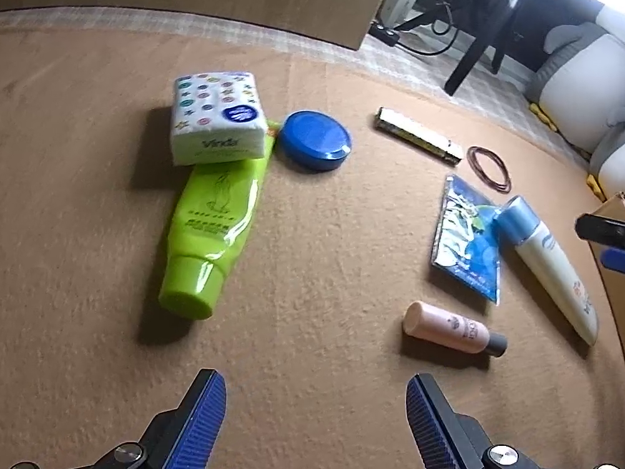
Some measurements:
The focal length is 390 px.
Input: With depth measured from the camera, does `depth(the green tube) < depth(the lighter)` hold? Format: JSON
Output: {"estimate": "yes"}
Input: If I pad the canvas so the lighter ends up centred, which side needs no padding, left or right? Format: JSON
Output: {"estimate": "left"}
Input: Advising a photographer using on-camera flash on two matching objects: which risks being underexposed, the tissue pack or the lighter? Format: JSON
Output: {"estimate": "the lighter"}
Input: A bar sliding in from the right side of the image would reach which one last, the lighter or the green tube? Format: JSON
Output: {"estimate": "the green tube"}
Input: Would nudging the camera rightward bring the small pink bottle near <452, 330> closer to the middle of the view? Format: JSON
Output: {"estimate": "yes"}
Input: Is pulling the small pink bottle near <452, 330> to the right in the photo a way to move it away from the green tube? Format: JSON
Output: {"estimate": "yes"}
